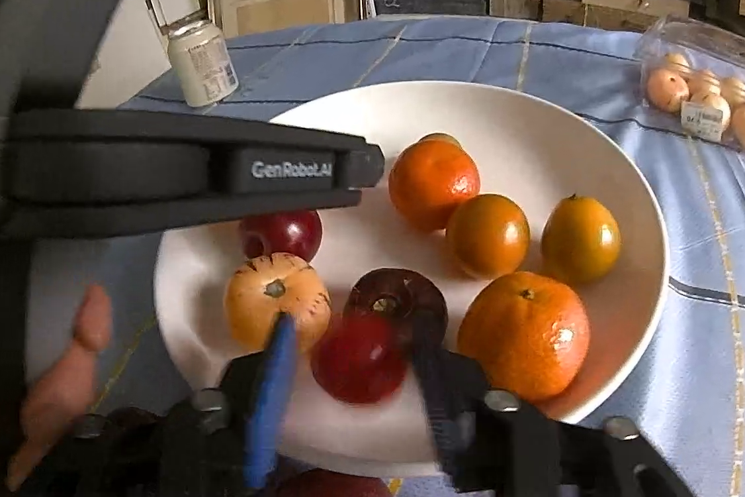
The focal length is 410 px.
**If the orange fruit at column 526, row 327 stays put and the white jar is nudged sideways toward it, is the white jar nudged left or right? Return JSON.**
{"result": "right"}

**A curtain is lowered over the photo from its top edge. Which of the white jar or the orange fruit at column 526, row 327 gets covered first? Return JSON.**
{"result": "the white jar"}

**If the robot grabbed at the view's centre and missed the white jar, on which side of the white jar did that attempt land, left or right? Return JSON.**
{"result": "right"}

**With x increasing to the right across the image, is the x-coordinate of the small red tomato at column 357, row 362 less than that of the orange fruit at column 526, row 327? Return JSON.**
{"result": "yes"}

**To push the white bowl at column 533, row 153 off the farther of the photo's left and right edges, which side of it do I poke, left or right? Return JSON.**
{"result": "right"}

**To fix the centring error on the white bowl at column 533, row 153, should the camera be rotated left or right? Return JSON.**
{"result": "right"}

